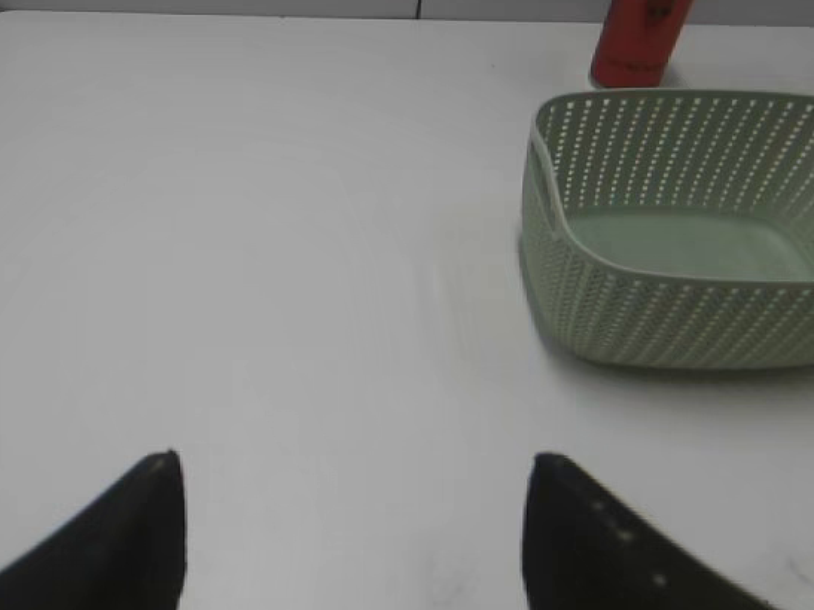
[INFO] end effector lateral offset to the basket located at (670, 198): right 20.9 centimetres
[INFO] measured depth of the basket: 47.9 centimetres
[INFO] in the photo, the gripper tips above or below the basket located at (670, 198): below
